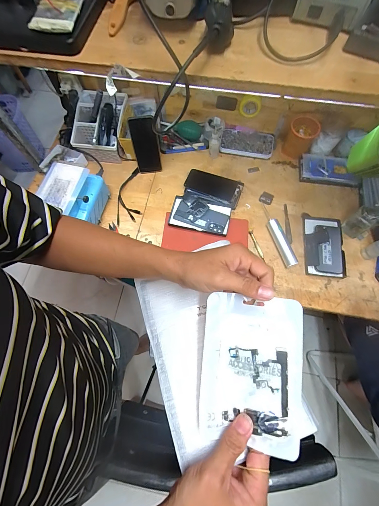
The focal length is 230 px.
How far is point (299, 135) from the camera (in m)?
0.696
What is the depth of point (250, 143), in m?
0.770
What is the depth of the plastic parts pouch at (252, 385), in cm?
26.0
